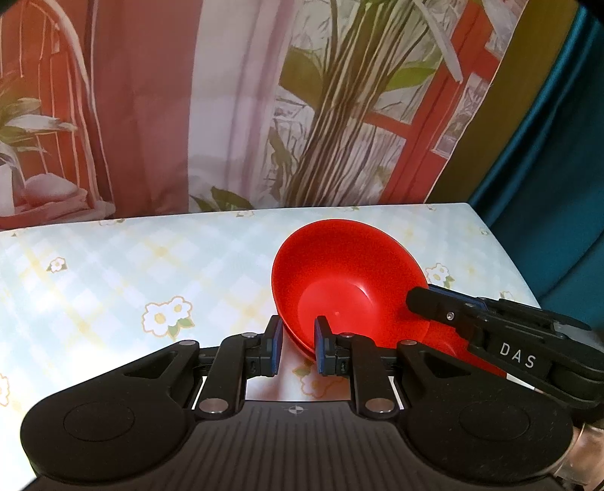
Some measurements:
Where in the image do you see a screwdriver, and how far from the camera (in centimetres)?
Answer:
not in frame
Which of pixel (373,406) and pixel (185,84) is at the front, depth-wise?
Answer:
pixel (373,406)
